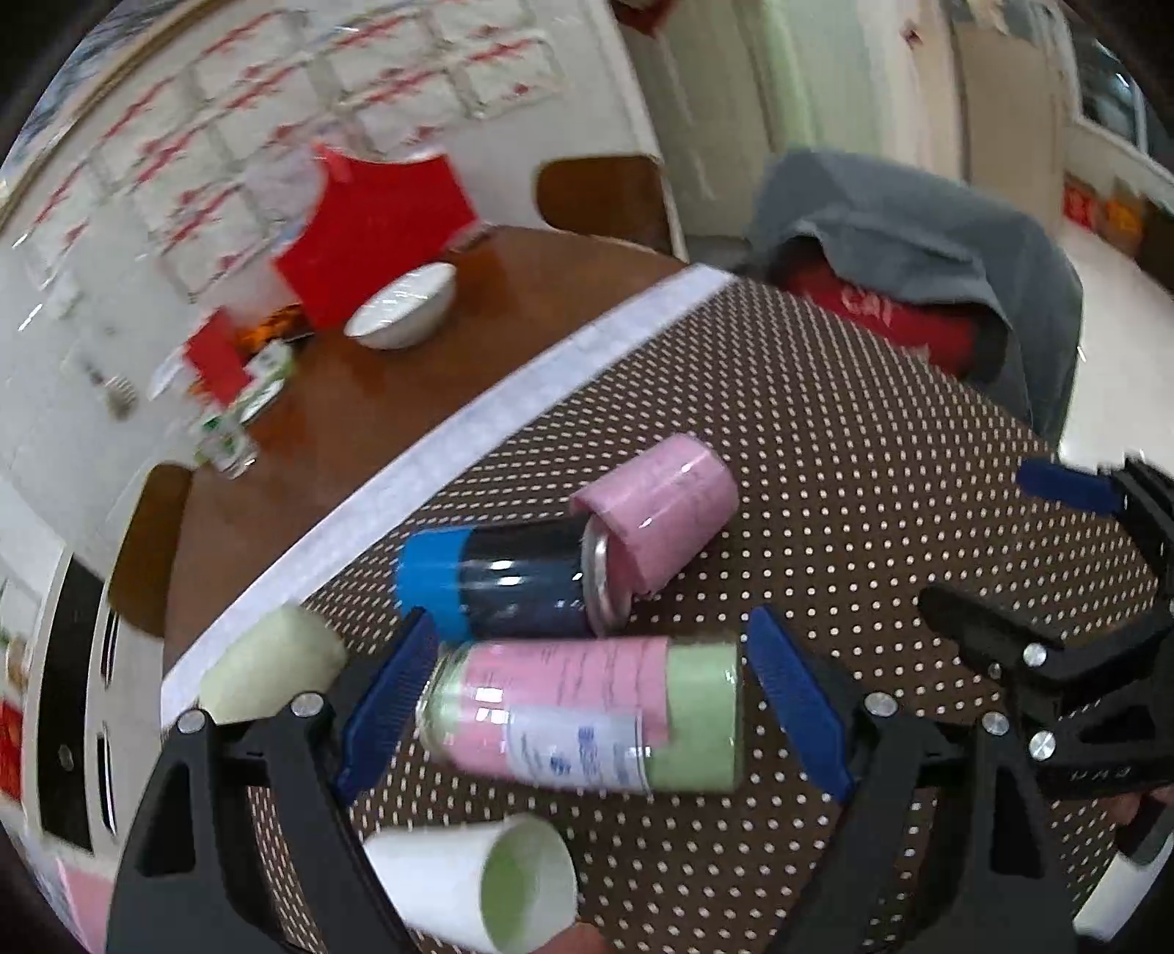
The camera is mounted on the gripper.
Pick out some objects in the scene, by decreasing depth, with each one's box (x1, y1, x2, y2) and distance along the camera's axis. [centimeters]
wooden chair: [536, 155, 674, 255], 70.3 cm
red bag: [274, 147, 478, 329], 70.2 cm
clear glass cup: [196, 410, 258, 479], 50.3 cm
white bowl: [345, 263, 456, 350], 49.9 cm
pink cup: [571, 434, 739, 595], 21.3 cm
black and blue can: [395, 515, 631, 642], 19.8 cm

